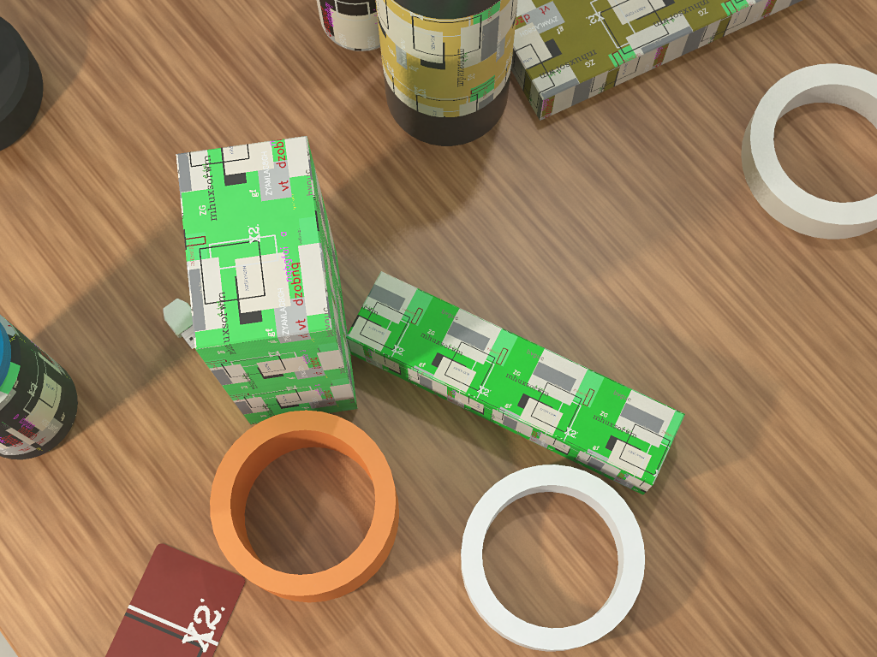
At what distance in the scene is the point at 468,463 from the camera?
0.712 metres

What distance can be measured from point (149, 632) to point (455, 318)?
240mm

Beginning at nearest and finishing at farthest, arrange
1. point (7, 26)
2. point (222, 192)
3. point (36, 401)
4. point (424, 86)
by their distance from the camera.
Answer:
point (222, 192), point (36, 401), point (424, 86), point (7, 26)

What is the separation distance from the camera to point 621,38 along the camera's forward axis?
2.472ft

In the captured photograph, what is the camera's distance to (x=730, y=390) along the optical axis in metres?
0.722

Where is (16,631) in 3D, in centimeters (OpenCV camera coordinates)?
(-23.1, 16.6, 68.7)

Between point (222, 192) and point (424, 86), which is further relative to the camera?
point (424, 86)

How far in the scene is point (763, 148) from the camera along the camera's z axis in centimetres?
73.8

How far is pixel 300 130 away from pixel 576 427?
0.254 meters

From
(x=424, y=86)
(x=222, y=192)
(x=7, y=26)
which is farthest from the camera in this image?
(x=7, y=26)

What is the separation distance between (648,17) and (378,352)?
0.868 ft

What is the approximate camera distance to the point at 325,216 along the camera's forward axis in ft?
2.200

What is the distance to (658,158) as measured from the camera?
0.763 metres

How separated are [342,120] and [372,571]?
27.6 centimetres

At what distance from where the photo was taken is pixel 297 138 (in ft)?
1.932

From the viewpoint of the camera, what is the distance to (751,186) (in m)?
0.753

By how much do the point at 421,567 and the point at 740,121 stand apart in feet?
1.089

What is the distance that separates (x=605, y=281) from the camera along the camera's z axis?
741 millimetres

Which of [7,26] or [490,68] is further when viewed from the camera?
[7,26]

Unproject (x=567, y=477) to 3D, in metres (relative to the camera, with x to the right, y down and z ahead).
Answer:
(0.070, 0.081, 0.685)

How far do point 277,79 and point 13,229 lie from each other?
183 millimetres

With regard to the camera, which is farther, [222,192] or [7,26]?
[7,26]

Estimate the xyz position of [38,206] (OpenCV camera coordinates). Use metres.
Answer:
(-0.241, -0.074, 0.757)
